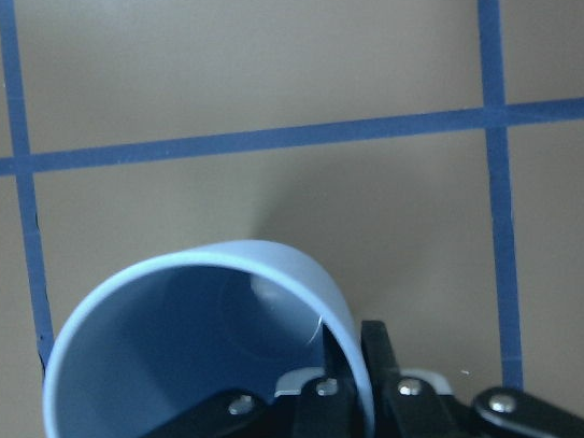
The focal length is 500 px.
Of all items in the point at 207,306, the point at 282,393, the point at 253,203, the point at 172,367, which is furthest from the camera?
the point at 253,203

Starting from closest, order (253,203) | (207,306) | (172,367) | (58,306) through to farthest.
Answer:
(172,367) → (207,306) → (253,203) → (58,306)

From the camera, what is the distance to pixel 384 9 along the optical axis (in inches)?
9.16

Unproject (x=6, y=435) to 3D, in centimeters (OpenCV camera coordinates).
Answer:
(-15.7, 11.9, 28.2)

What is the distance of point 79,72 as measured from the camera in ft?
0.851

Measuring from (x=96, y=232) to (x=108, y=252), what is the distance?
1.2 centimetres

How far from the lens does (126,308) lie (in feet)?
0.499

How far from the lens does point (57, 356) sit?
0.124 meters

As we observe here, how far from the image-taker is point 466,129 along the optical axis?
0.230 meters

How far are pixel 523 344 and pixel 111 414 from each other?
0.184 meters

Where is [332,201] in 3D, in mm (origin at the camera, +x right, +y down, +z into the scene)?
(20, -8, 243)

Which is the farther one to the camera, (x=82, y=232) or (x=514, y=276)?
(x=82, y=232)

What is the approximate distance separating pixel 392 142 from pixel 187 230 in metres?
0.110

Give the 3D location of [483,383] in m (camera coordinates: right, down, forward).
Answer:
(0.093, 0.080, 0.237)

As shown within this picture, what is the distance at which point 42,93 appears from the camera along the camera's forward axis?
0.864 feet

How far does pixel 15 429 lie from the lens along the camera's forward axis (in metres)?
0.281

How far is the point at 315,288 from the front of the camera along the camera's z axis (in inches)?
5.55

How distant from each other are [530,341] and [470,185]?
0.261 ft

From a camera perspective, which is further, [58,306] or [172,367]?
[58,306]

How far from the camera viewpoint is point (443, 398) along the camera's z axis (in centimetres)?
10.9

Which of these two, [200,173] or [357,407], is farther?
[200,173]

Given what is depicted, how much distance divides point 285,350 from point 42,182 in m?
0.153

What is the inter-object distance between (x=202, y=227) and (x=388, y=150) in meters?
0.099
